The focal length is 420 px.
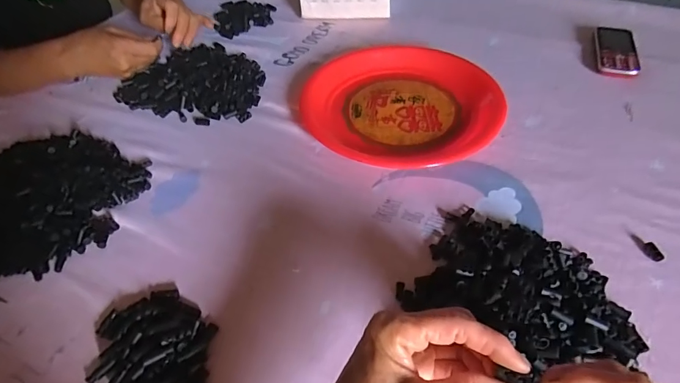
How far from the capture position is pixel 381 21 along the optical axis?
2.475 feet

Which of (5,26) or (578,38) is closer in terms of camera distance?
(578,38)

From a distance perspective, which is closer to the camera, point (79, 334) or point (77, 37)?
point (79, 334)

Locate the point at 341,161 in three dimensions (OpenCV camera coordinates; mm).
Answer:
(2, -37, 515)

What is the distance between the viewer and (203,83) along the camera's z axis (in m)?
0.627

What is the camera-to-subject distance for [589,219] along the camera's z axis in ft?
1.429

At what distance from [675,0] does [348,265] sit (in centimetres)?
94.2

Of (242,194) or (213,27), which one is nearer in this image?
(242,194)

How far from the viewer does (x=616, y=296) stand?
1.235ft

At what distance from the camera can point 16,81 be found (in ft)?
2.257

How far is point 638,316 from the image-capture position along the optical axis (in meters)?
0.364

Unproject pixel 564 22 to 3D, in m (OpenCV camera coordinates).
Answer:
(0.372, -0.279, 0.701)

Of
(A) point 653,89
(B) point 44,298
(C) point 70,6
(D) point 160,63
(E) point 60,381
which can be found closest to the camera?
(E) point 60,381

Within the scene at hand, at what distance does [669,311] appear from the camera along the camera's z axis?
36.4cm

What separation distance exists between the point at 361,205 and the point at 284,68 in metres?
0.314

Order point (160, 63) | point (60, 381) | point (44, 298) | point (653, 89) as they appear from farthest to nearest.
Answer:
point (160, 63) > point (653, 89) > point (44, 298) > point (60, 381)

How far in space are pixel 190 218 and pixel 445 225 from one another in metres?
0.273

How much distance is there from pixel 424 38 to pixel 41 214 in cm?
59.8

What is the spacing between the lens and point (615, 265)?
39.8cm

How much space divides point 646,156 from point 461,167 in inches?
8.24

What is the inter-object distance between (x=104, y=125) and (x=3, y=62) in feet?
0.886

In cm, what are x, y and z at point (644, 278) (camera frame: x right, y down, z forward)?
(27.9, 7.9, 38.8)

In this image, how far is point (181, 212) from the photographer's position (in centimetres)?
46.8
